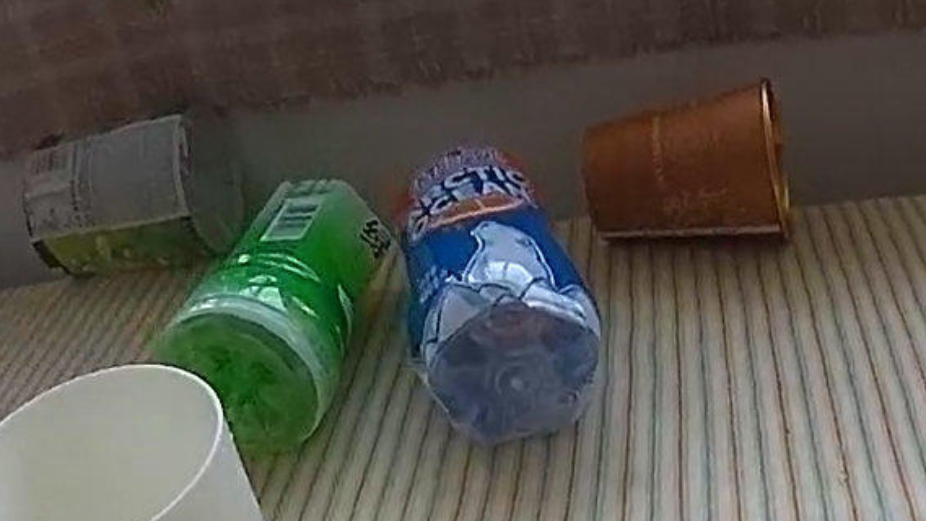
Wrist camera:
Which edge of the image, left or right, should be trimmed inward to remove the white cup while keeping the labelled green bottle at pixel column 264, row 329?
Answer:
left
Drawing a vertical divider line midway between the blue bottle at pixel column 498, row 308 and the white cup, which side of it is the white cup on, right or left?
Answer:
left
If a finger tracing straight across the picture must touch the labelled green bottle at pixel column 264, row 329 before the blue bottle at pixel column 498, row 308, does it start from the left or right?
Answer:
left
